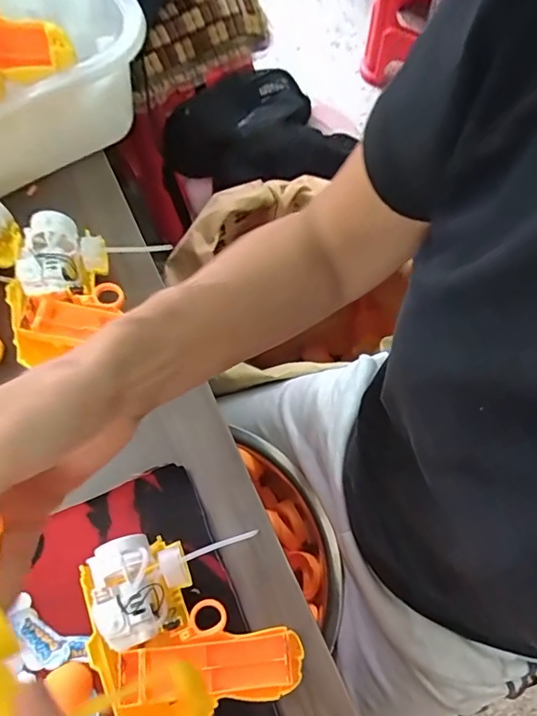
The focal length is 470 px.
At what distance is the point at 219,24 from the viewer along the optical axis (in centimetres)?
102.4

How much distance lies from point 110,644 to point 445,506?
8.99 inches

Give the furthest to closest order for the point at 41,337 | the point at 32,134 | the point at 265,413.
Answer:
the point at 265,413
the point at 32,134
the point at 41,337

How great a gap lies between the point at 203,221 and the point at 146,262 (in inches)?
8.17

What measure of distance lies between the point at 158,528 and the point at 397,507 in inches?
7.27

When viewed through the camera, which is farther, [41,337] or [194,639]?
[41,337]

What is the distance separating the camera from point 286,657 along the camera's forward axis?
27.6 centimetres

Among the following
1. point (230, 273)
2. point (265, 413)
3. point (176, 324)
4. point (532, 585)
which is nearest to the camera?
point (532, 585)

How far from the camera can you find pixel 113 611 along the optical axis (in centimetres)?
28.5

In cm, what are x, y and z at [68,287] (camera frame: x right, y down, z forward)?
(-16.1, -4.3, 42.3)

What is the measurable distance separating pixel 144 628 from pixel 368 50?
159.8cm

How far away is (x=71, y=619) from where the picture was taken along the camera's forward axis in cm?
32.2

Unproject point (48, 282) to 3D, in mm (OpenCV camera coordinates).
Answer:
(-176, -48, 422)

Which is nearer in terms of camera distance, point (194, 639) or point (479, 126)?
point (479, 126)

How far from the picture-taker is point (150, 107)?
103.8 centimetres

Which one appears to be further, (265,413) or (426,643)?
(265,413)

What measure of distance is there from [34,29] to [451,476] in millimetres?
461

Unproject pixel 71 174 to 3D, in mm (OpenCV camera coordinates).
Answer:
(-189, -160, 535)

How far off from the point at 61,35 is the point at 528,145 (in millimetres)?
382

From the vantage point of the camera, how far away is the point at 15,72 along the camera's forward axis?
0.45m

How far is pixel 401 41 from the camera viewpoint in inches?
58.21

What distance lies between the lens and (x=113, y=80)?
47.2 centimetres

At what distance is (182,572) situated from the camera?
1.002 feet
